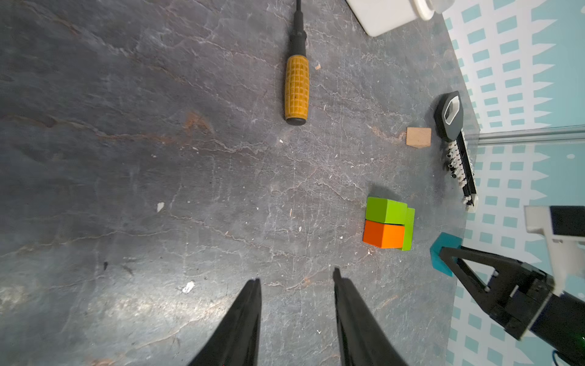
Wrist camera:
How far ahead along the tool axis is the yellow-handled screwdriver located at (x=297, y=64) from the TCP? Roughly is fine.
About 14 cm, forward only.
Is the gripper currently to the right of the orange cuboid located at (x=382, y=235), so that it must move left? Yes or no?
No.
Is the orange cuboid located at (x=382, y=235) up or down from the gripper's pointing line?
Move the gripper down.
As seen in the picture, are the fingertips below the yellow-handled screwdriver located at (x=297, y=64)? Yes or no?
Yes.
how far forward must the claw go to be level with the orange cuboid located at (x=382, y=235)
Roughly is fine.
About 14 cm along the axis.
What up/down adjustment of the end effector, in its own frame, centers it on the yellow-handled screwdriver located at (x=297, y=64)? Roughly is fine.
You'd move 9 cm up.
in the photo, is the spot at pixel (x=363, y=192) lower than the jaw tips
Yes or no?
No.
